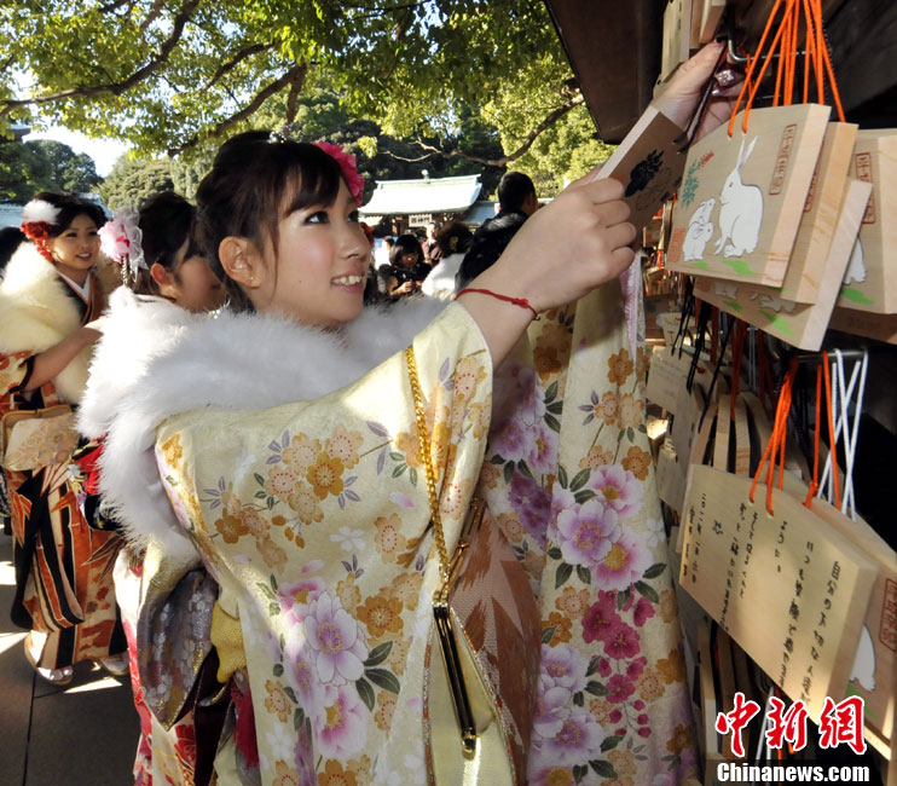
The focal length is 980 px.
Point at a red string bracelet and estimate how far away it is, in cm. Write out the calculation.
Pixel: (504, 298)
Edge pixels: (462, 289), (538, 312)
Size in the image = sqrt((538 - 462)^2 + (312 - 289)^2) = 79 px
Actual size ≈ 6.5 cm
Depth = focal length * actual size / size in the image = 980 * 6.5 / 79 = 80.6 cm
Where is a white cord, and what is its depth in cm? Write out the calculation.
Pixel: (845, 428)
Edge pixels: (841, 512), (864, 350)
Size in the image = sqrt((864 - 841)^2 + (512 - 350)^2) = 164 px
Actual size ≈ 11.2 cm
Depth = focal length * actual size / size in the image = 980 * 11.2 / 164 = 66.9 cm
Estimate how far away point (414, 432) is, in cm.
80.5
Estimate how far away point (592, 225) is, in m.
0.799
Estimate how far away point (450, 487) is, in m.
0.824
